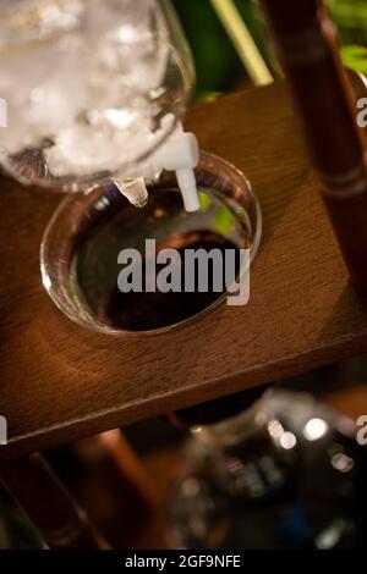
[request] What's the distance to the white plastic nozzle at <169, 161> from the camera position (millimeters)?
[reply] Approximately 520 mm.
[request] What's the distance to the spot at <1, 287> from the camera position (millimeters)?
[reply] Approximately 557 mm.
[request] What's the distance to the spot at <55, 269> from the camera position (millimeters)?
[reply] Approximately 559 mm.
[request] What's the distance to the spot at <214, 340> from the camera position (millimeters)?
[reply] Approximately 514 mm.
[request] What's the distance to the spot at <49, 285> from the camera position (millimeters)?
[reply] Approximately 549 mm.
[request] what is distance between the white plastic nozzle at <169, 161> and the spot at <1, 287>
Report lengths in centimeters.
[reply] Approximately 9.8 cm.
